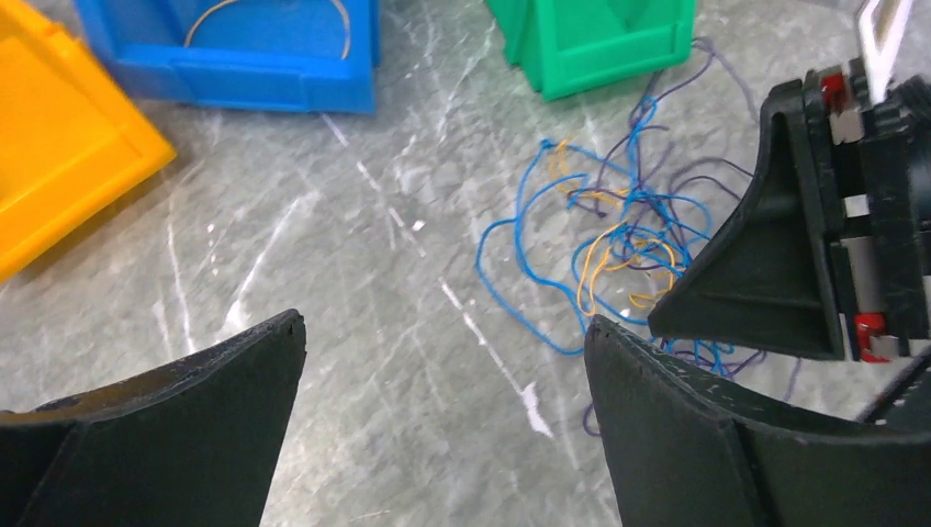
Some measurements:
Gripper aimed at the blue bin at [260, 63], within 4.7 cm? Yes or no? no
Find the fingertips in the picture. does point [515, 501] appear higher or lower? lower
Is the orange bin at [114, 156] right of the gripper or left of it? left
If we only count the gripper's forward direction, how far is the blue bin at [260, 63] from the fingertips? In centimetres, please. ~18.1 cm
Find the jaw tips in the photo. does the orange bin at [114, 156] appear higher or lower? higher
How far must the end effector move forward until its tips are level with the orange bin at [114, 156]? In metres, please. ~0.127 m
